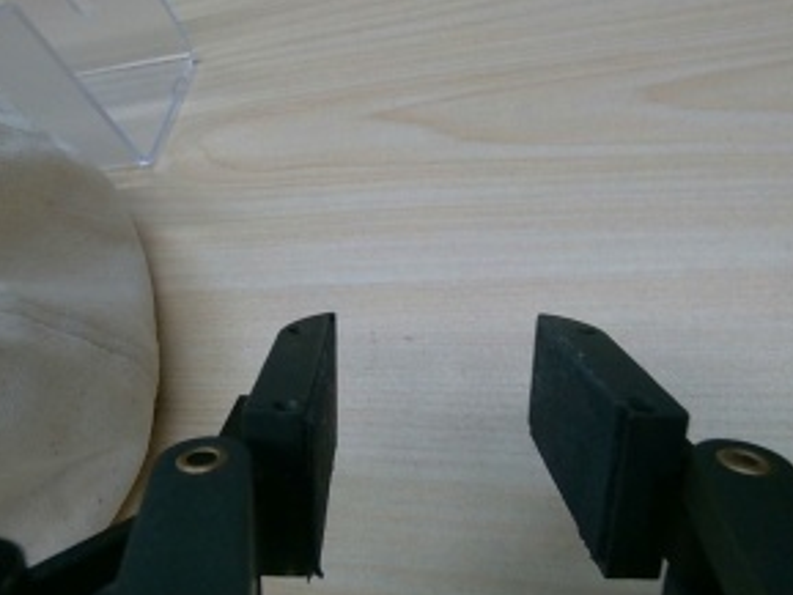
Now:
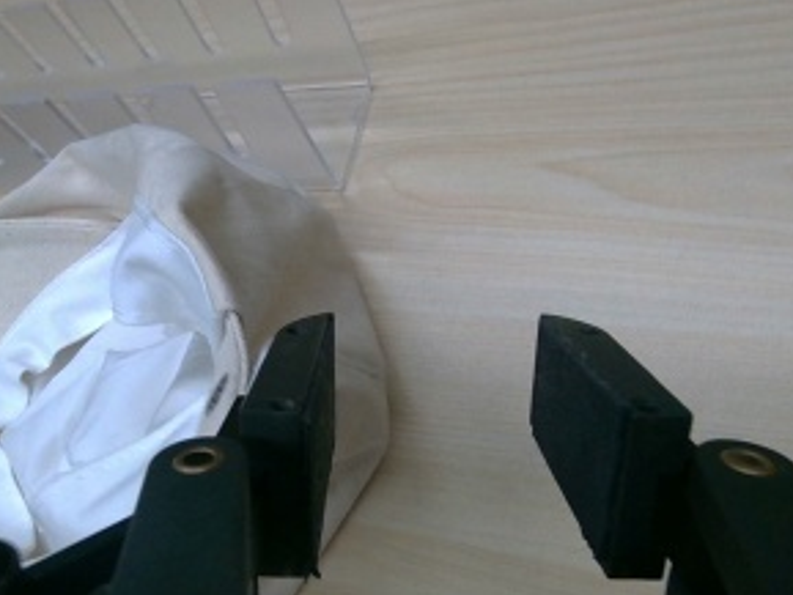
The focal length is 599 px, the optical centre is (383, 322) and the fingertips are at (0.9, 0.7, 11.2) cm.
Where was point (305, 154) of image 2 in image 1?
[104, 132]
